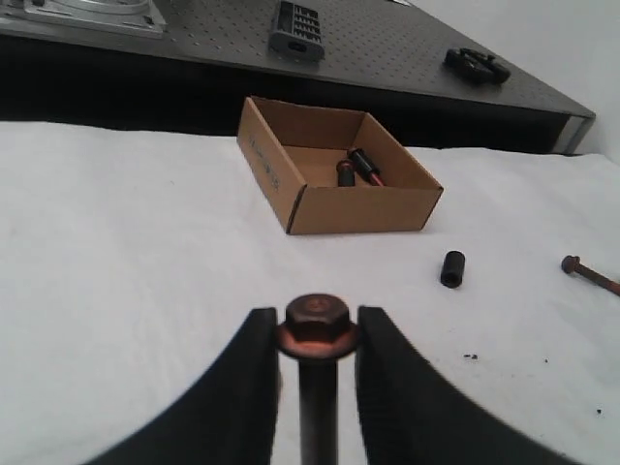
Checking the spot at pixel x=363, y=101 against the spot at pixel x=126, y=201, the one with less depth is the spot at pixel x=126, y=201.
The direct distance between the spot at pixel x=363, y=101 and the spot at pixel x=178, y=292 works out to 39.1 cm.
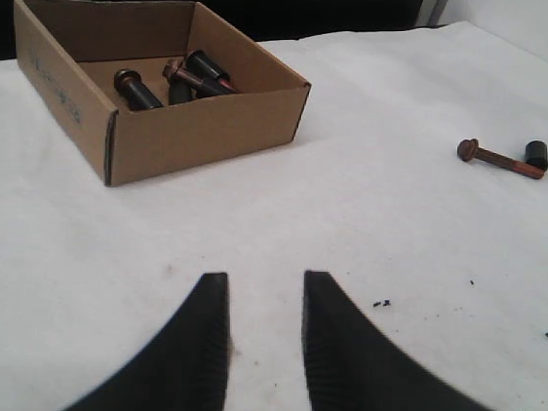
Checking the spot at pixel x=5, y=96 against the spot at pixel x=226, y=238, the one with less depth is the spot at pixel x=226, y=238.
The direct distance between the spot at pixel x=206, y=358 and the spot at pixel x=5, y=96 works out to 30.5 cm.
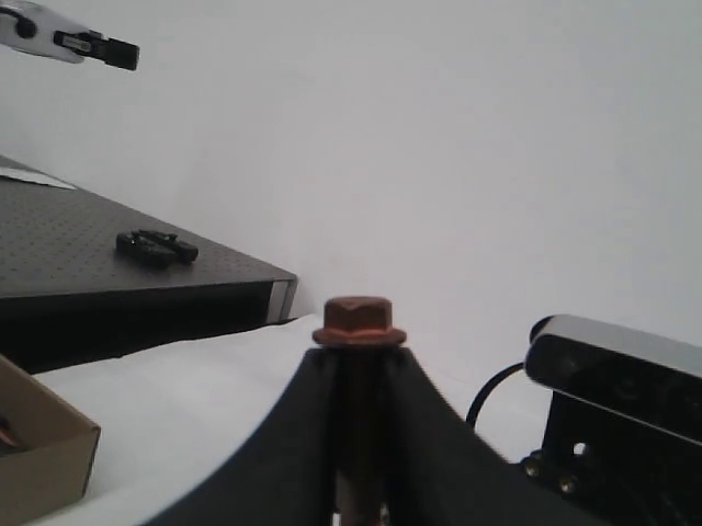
Checking the spot at pixel x=403, y=162 against the spot at pixel x=203, y=64, the one with less depth is the spot at pixel x=403, y=162.
The direct distance between the spot at pixel x=241, y=374 and the spot at pixel x=403, y=162 works out to 39.7 cm.
